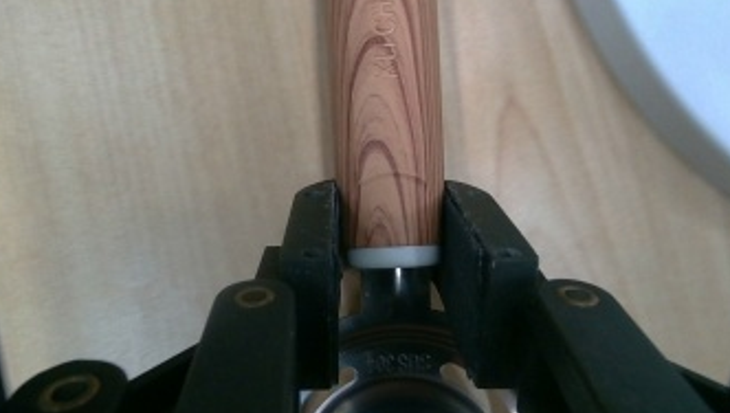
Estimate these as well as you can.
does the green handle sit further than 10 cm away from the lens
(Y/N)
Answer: Can't see any green handle.
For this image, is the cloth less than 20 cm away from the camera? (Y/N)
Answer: No cloth in this image.
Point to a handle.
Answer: (388, 53)
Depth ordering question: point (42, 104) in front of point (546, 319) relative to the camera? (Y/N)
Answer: N.
